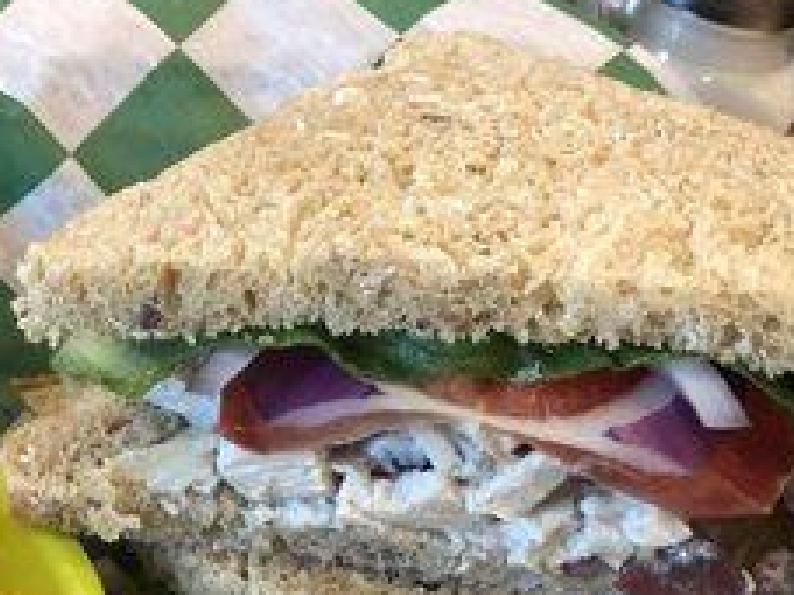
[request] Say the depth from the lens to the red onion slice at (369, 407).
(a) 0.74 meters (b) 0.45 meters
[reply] b
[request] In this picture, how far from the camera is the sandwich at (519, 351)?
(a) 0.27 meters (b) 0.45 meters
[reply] b
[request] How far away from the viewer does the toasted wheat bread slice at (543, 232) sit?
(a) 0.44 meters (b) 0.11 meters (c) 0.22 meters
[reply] a
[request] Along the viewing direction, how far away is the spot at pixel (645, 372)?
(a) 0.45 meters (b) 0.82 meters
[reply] a
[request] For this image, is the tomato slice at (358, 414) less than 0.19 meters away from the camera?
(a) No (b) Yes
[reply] a
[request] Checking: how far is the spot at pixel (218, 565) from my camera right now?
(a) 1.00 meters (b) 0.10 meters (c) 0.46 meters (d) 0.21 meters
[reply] c
